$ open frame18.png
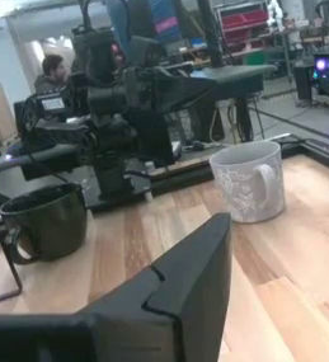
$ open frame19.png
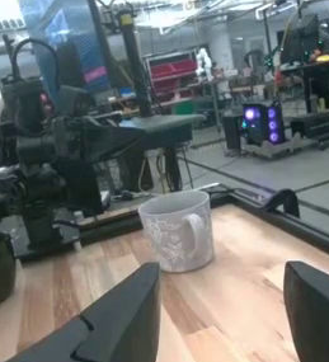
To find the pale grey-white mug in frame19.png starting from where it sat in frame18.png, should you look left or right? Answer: left
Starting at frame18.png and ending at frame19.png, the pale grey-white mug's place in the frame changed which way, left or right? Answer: left
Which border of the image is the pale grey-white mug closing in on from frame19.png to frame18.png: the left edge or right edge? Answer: right edge
